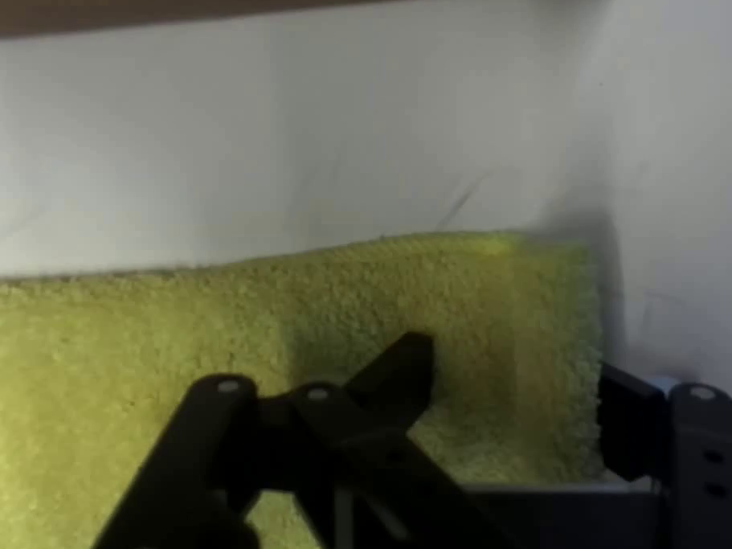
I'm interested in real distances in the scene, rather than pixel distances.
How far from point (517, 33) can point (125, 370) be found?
0.425ft

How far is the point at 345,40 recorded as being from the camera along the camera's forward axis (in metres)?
0.147

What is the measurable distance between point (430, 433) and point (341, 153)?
75 mm

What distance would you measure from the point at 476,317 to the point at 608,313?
0.038m

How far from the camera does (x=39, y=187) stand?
0.153 metres

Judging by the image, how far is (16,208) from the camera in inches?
6.07

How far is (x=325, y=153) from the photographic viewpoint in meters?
0.151

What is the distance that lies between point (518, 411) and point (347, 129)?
0.270 ft

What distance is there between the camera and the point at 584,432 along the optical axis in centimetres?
14.0

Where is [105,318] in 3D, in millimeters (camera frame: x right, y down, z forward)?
(-66, 11, 149)

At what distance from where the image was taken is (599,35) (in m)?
0.145

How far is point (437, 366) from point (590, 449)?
0.133 ft

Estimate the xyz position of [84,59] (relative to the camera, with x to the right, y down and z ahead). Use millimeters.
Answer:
(-71, -54, 148)

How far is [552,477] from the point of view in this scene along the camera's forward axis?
14.2cm

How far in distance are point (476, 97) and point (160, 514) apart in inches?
4.57

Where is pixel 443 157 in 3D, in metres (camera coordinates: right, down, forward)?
(0.020, -0.030, 0.150)

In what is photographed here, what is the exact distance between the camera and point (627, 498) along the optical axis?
0.311ft

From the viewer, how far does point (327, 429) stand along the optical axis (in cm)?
10.8
